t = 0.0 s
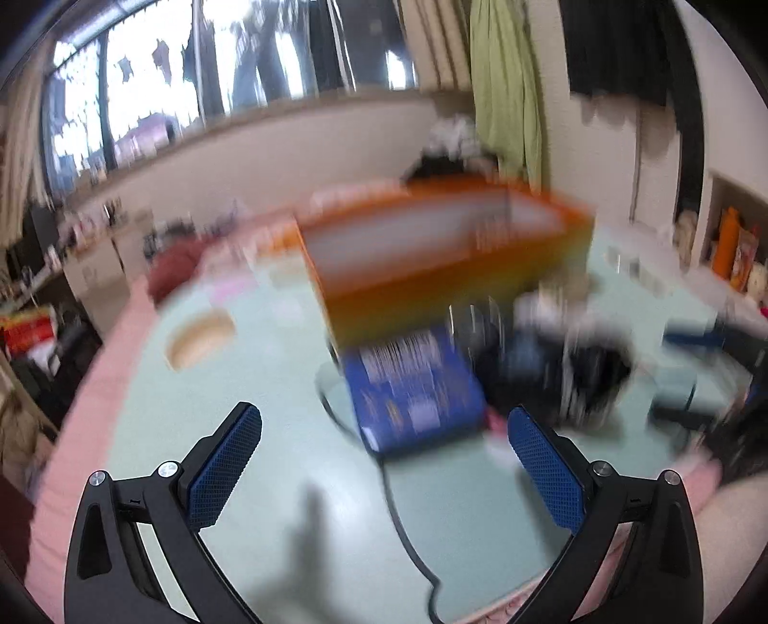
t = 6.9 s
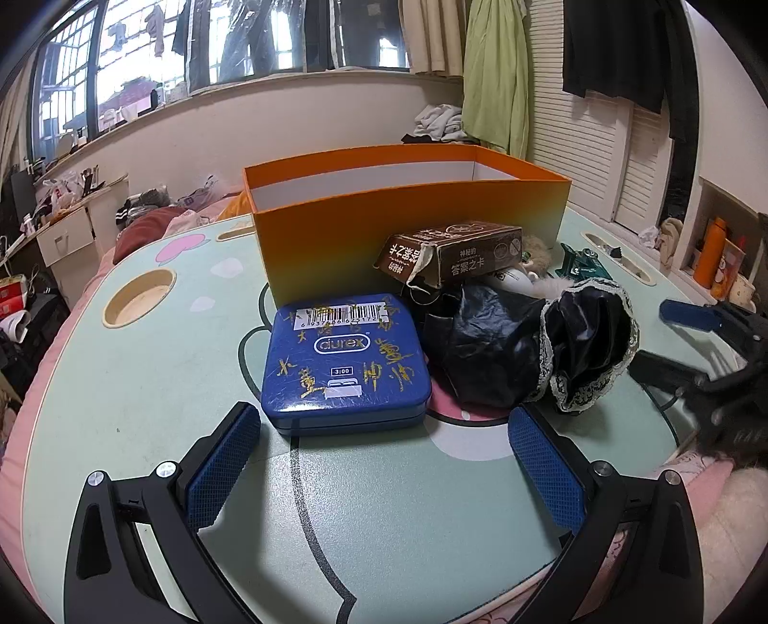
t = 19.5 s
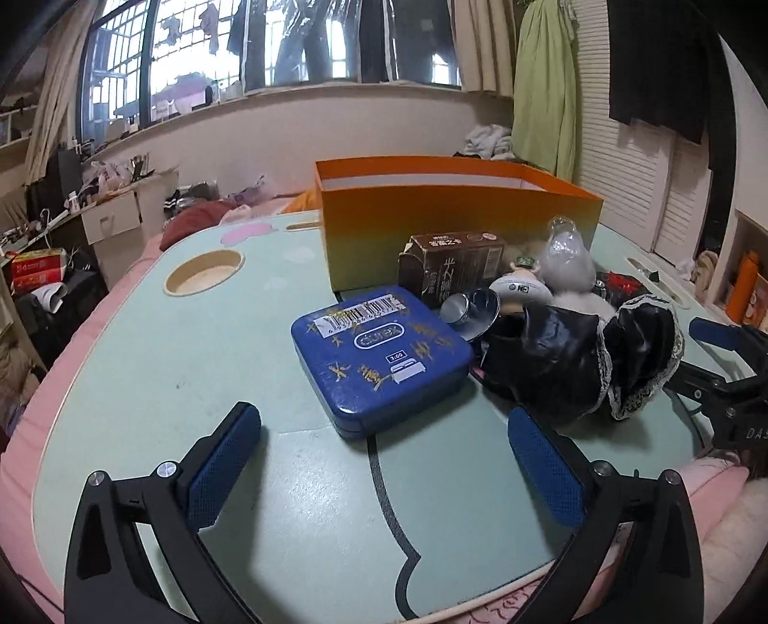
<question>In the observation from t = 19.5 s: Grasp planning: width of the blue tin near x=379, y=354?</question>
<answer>6.1 cm</answer>
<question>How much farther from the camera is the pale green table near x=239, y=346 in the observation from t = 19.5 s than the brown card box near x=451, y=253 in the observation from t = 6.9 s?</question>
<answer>3.1 cm</answer>
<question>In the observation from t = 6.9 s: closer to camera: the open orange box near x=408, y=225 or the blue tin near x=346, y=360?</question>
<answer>The blue tin</answer>
